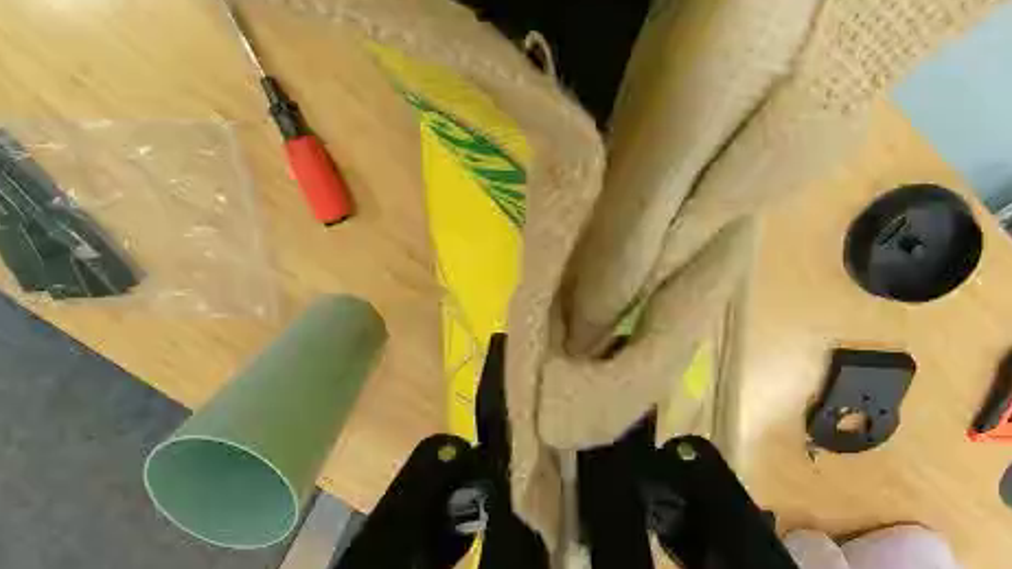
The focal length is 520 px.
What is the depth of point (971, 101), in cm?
101.6
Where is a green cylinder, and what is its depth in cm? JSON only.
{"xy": [294, 403], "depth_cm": 32.6}
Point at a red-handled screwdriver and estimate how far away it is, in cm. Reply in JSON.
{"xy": [316, 167], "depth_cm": 38.0}
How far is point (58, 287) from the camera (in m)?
0.447
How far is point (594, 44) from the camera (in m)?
0.324
